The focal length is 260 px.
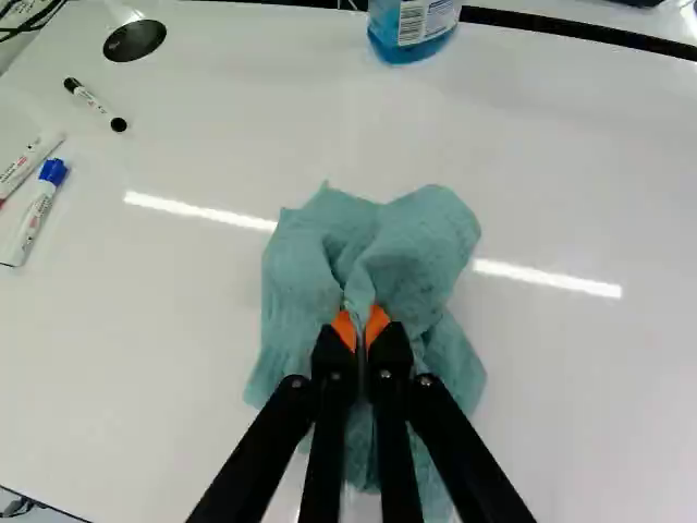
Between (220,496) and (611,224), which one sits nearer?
(220,496)

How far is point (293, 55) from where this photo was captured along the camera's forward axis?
32.8 cm

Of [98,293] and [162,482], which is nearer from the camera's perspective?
[162,482]

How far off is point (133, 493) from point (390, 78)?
0.465m

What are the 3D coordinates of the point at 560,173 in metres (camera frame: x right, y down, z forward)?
(0.208, -0.100, 0.264)

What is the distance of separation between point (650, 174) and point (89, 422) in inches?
22.46

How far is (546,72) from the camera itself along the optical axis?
0.311 meters

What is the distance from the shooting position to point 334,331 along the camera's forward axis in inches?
4.96

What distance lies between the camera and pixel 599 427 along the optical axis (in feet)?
0.630

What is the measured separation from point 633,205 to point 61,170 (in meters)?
0.596

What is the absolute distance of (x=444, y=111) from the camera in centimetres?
29.4

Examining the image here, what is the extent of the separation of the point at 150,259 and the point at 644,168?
19.99 inches

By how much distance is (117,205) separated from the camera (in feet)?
0.866

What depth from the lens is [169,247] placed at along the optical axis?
24.7cm

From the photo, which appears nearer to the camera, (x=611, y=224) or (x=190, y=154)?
(x=611, y=224)

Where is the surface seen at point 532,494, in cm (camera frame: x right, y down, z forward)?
(12.4, 15.9, 18.0)

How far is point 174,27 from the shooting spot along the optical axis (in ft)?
1.157
